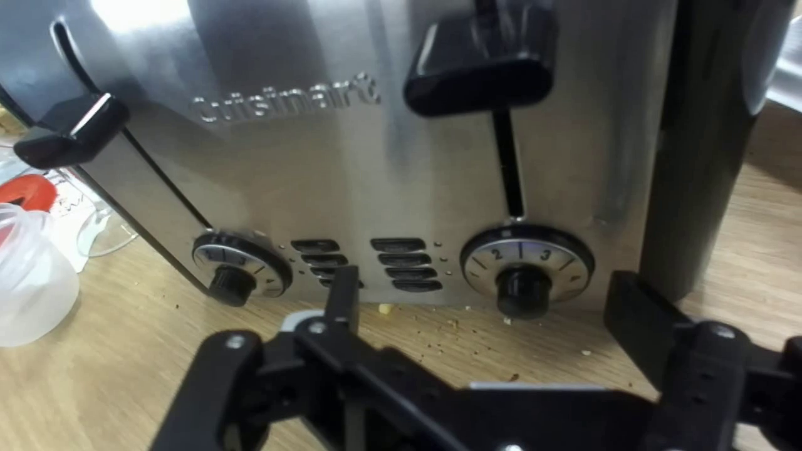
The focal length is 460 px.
How wide do my fingers need to spread to hold the knob at [524, 290]? (Unit: cm)
2 cm.

